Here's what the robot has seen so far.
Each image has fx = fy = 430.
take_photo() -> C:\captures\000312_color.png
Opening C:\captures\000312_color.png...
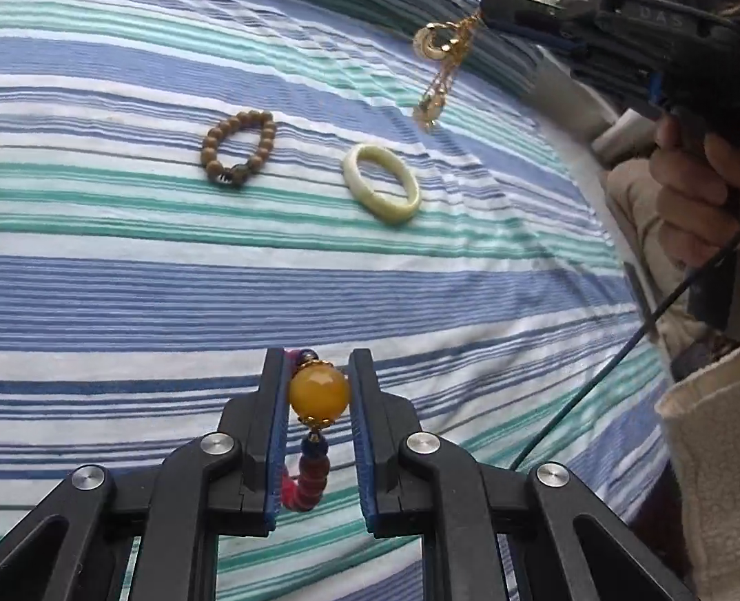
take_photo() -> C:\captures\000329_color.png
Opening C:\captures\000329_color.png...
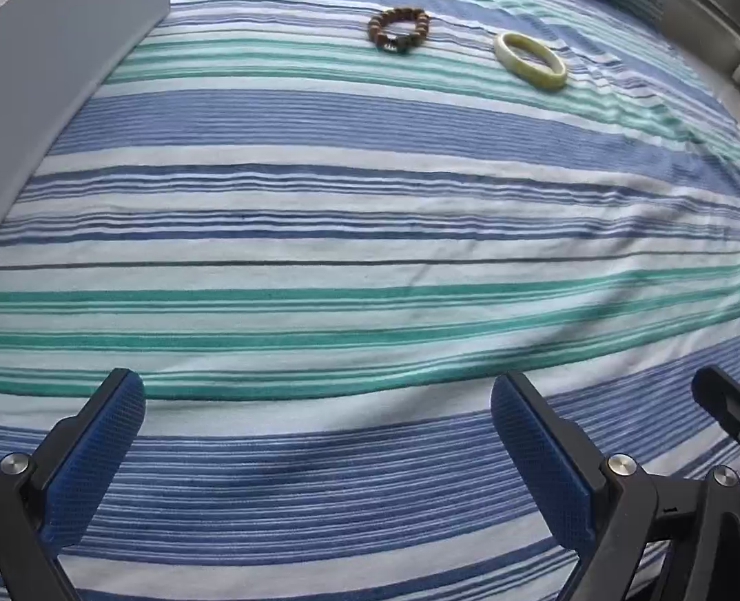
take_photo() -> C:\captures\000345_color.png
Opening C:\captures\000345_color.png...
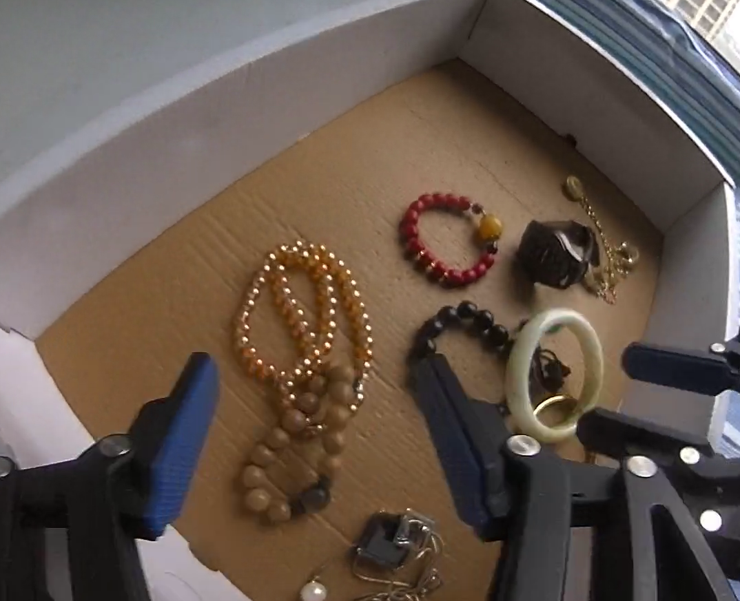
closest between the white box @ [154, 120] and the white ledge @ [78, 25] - the white box
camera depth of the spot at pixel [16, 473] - 2.3in
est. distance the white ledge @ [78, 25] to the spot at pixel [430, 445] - 18.9in
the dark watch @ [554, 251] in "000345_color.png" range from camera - 10.0in
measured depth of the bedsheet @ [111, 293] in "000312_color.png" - 7.4in
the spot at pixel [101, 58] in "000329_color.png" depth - 7.7in
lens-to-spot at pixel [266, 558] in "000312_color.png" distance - 7.0in
